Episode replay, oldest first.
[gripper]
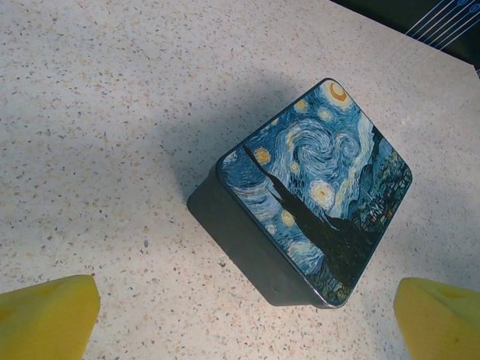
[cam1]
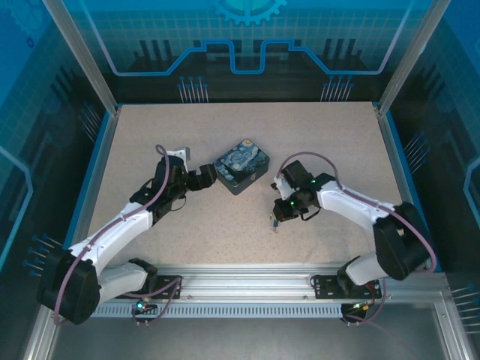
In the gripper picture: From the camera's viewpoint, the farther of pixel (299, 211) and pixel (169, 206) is pixel (169, 206).
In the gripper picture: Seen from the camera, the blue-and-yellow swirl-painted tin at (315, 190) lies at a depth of 22.6 centimeters.
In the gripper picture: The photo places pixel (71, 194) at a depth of 22.3 centimeters.
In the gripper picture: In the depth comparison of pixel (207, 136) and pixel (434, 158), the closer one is pixel (207, 136).
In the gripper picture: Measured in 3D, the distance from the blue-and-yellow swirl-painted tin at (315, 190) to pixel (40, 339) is 19.0 centimeters.
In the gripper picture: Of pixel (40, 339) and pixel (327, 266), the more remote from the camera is pixel (327, 266).
